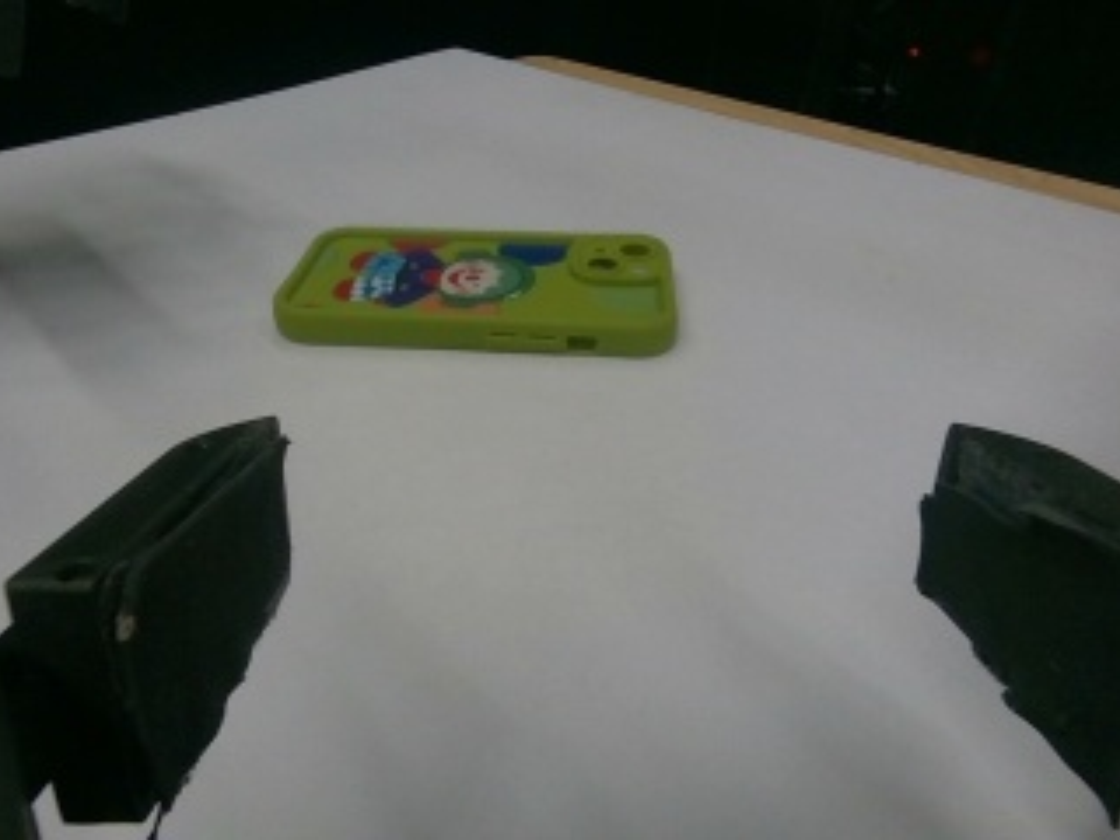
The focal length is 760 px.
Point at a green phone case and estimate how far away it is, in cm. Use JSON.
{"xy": [390, 288], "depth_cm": 29.3}
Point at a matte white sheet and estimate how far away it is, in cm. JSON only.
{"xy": [607, 642], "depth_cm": 17.9}
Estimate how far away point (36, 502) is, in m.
0.221
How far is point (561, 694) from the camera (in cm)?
16.9
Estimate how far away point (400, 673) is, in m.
0.174
